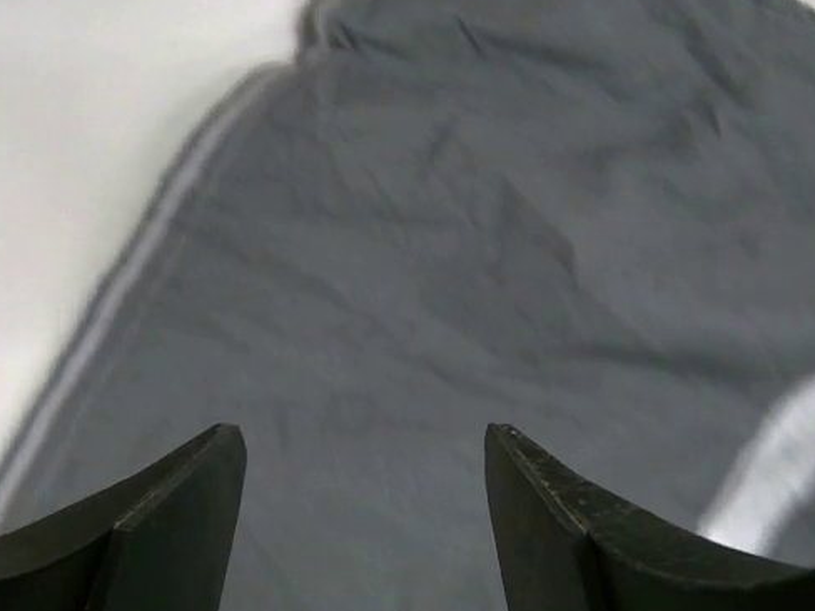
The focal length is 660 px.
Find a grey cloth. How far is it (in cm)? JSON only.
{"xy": [535, 192], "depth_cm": 34.1}
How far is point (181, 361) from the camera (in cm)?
30.2
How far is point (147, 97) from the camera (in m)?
0.312
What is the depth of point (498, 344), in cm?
33.0
